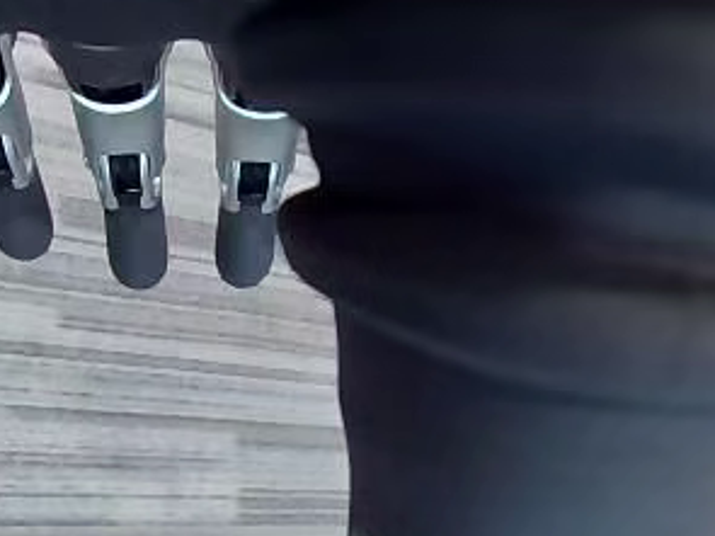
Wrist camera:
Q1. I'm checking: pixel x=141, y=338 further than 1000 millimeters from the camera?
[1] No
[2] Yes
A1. [1] No

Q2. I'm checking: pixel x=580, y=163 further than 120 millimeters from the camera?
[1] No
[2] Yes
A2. [1] No

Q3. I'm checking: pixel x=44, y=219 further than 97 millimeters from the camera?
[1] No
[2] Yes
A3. [2] Yes

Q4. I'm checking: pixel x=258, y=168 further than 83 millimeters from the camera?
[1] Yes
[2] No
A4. [1] Yes

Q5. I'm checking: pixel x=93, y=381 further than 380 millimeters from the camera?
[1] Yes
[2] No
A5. [1] Yes

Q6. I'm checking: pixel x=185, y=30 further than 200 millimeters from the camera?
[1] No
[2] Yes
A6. [1] No

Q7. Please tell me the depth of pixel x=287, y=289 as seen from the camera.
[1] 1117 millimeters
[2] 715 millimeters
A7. [2] 715 millimeters

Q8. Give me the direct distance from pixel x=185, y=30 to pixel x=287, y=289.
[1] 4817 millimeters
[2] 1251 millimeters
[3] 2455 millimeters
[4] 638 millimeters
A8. [4] 638 millimeters

